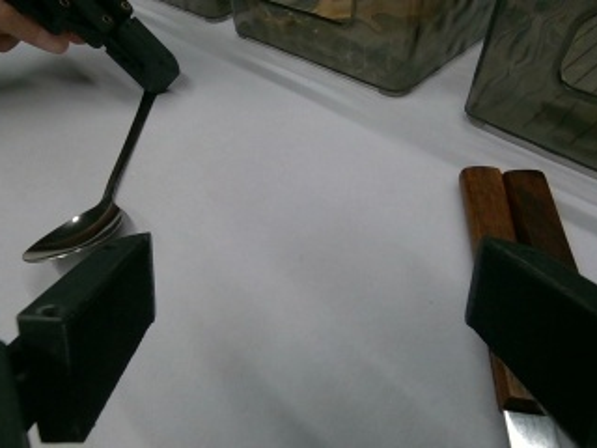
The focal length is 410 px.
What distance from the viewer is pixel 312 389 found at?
12.7cm

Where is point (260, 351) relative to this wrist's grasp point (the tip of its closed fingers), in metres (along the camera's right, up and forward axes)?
(-0.014, -0.037, 0.024)

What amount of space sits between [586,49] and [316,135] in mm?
113

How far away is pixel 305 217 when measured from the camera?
0.574 feet

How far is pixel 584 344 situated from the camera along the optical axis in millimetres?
68

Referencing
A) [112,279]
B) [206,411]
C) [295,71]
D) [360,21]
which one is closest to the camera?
[112,279]

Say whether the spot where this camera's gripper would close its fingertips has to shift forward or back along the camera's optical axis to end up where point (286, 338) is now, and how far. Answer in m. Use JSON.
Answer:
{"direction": "forward", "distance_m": 0.026}

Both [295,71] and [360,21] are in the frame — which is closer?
[360,21]

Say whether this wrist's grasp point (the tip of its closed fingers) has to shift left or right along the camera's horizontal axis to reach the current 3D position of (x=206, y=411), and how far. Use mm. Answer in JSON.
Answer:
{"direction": "left", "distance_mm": 30}

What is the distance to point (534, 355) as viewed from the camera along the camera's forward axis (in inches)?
3.09

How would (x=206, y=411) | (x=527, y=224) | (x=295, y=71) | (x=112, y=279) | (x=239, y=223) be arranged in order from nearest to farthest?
(x=112, y=279)
(x=206, y=411)
(x=527, y=224)
(x=239, y=223)
(x=295, y=71)

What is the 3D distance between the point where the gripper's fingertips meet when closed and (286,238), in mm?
56

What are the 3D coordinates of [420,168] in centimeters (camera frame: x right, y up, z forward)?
(5.5, 2.5, 18.9)

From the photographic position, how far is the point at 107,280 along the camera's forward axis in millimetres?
70

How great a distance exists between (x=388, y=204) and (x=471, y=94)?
0.244 ft

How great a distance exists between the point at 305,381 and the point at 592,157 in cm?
15.1

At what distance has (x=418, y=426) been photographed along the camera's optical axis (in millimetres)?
119

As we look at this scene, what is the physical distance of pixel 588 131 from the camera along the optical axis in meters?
0.17

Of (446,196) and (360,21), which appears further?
(360,21)

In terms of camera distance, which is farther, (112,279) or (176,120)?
(176,120)

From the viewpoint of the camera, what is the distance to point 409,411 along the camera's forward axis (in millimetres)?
121

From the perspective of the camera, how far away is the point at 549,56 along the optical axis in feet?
0.55

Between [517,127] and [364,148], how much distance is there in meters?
0.07

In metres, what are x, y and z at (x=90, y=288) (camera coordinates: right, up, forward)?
(-0.036, -0.011, 0.067)

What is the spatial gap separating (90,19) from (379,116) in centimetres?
16.7

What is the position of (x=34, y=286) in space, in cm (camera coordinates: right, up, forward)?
(-11.0, -2.6, 16.1)

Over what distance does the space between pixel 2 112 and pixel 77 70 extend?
60 millimetres
